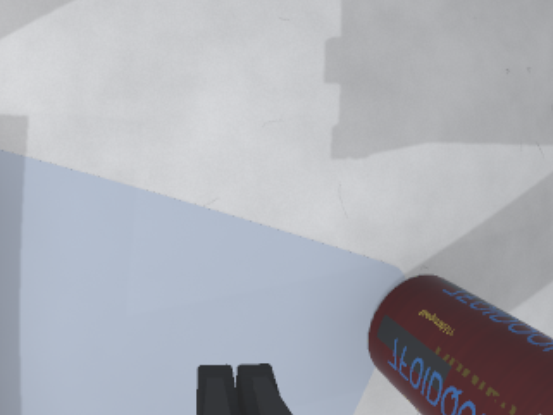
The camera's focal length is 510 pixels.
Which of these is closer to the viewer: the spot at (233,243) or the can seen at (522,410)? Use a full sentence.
Between the spot at (233,243) and the can seen at (522,410), the lens is nearest to the can seen at (522,410).
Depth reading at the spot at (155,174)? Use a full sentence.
The image puts the spot at (155,174) at a depth of 191mm.
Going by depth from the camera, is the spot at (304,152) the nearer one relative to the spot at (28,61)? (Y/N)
N
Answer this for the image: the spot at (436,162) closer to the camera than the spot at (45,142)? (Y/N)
N
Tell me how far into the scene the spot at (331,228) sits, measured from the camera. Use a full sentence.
Along the camera's viewing axis, the spot at (331,228) is 215mm out.
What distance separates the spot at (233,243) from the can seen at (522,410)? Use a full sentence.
A straight line from the spot at (233,243) to the can seen at (522,410) would be 125mm long.
